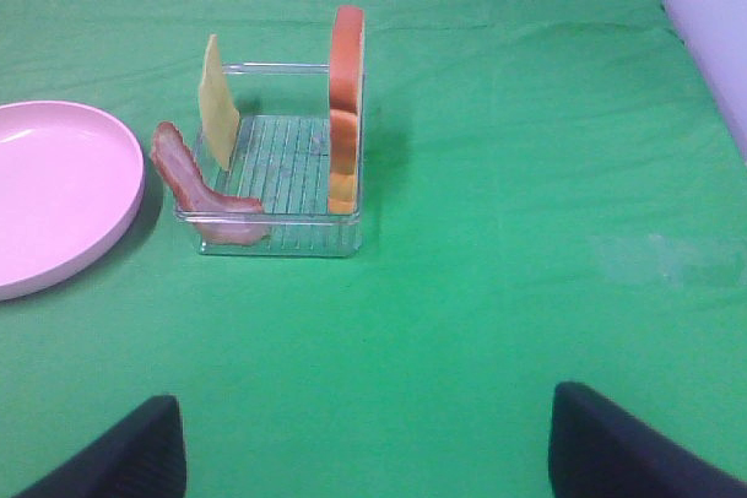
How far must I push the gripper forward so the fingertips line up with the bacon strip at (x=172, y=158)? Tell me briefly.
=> Looks like 33.2 cm.
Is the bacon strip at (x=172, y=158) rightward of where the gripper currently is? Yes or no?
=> no
